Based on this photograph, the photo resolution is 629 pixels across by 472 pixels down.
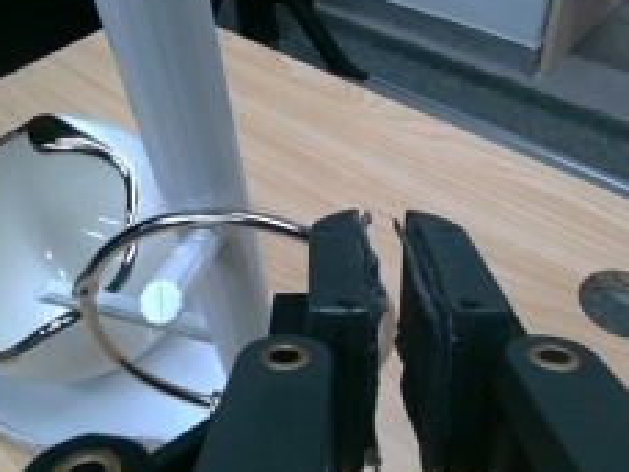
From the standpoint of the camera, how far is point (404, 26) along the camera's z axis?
67.73 inches

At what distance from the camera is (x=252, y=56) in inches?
22.15

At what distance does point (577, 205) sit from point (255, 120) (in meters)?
0.256

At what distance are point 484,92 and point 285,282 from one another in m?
1.308

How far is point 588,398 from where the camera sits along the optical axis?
60 millimetres

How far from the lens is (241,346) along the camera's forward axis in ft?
0.591

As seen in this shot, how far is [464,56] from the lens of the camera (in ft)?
5.335

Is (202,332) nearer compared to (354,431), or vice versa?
(354,431)

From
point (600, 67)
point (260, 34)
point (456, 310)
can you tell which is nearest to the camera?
point (456, 310)

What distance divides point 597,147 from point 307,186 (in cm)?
113.8

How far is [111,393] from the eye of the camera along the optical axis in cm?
31.6

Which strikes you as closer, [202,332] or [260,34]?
[202,332]

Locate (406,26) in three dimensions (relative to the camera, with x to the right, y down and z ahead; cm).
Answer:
(26.9, -60.7, 171.5)

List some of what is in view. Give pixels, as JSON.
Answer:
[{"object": "thin silver metal ring", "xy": [164, 260]}]

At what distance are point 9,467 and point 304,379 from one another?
30.3 cm

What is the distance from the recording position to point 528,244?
379 mm

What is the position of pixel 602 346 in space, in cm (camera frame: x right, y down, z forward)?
(15.8, 6.1, 32.5)

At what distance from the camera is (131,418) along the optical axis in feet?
1.002
